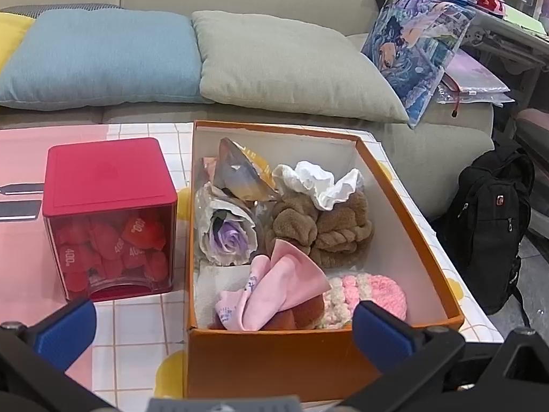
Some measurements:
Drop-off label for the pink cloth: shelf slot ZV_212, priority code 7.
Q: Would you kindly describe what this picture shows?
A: A gripper faces a table holding a red-lidded clear container and an orange-edged box of soft items, with a cushioned sofa and a black backpack behind.
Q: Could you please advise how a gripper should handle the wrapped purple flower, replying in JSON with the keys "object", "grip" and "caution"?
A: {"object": "wrapped purple flower", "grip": "light pinch on the wrapping", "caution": "avoid squeezing the petals"}
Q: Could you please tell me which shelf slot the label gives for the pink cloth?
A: The label gives shelf slot ZV_212 for the pink cloth.
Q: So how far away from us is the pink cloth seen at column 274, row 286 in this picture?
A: 31.8 centimetres
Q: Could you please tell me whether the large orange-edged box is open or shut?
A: Open at the top
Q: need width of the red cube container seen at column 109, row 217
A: 11.7 centimetres
